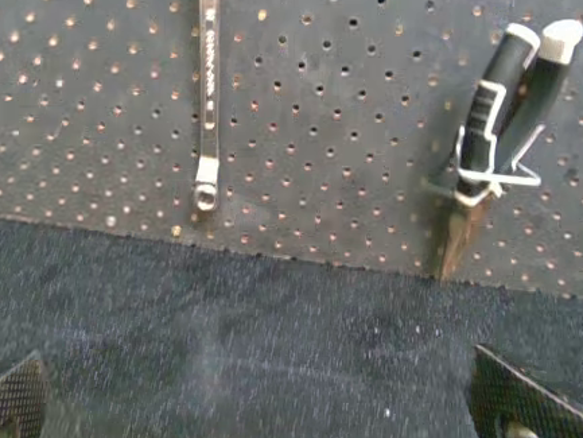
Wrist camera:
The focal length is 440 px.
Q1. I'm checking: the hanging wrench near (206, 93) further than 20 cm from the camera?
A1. Yes

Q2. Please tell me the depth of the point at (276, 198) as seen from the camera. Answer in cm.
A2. 30.9 cm

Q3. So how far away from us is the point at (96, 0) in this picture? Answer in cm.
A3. 24.4 cm

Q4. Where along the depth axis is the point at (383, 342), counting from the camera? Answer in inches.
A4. 11.2 in

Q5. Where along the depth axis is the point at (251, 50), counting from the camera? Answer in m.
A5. 0.257 m

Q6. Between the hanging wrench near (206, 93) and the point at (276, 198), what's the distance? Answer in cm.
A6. 9.1 cm

